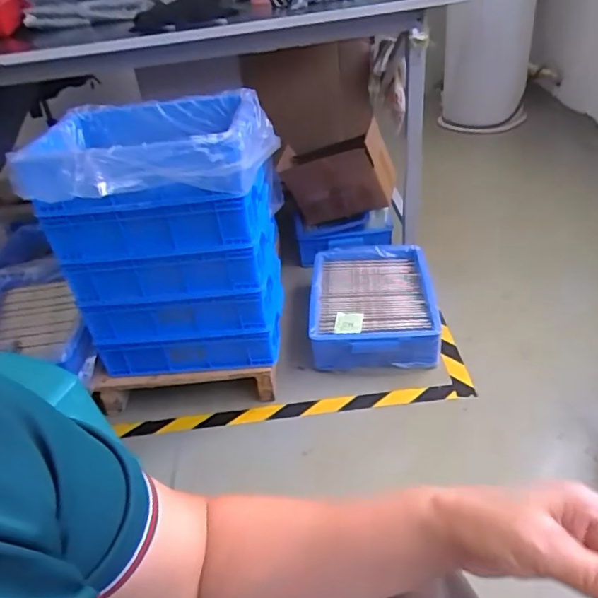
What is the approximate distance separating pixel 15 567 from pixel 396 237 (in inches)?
65.27

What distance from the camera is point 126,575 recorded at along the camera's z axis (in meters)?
0.317

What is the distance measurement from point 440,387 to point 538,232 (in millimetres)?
1219

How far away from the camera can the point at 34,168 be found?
93.1 cm

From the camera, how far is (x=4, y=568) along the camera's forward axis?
221mm

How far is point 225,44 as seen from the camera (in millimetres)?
1273

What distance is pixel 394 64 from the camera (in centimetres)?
180.6

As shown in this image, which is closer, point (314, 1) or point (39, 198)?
point (39, 198)

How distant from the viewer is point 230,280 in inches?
42.10

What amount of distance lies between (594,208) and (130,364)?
1929 millimetres

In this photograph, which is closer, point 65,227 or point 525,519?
point 525,519

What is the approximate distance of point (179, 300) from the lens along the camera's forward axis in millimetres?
1102

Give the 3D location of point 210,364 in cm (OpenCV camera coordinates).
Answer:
(-20.2, 15.0, 120.2)

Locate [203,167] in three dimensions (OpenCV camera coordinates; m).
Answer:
(-0.164, -0.228, 0.904)

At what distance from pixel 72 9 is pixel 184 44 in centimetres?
72.7

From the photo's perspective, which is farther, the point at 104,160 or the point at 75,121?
the point at 75,121

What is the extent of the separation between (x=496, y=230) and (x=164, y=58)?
5.073 ft

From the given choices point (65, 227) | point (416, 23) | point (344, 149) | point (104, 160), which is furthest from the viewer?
point (344, 149)

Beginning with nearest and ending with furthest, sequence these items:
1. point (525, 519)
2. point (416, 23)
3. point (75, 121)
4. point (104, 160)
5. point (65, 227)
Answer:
point (525, 519) < point (104, 160) < point (65, 227) < point (75, 121) < point (416, 23)

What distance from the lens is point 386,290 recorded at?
145.6cm

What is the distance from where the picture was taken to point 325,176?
1.651m

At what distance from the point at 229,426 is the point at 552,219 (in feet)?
5.481

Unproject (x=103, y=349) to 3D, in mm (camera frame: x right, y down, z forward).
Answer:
(-437, 113, 1169)
